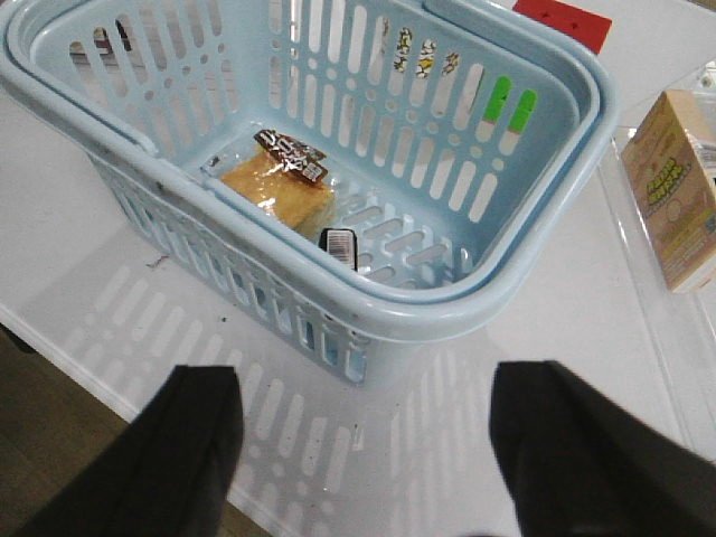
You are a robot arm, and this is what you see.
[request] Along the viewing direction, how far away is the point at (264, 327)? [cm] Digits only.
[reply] 41.7
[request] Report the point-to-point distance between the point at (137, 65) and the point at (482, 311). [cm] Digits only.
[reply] 31.5
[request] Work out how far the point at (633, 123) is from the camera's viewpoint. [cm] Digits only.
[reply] 54.6
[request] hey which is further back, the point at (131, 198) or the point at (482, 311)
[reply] point at (131, 198)
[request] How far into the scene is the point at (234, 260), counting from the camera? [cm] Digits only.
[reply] 33.9
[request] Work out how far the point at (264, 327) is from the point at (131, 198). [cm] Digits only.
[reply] 13.1
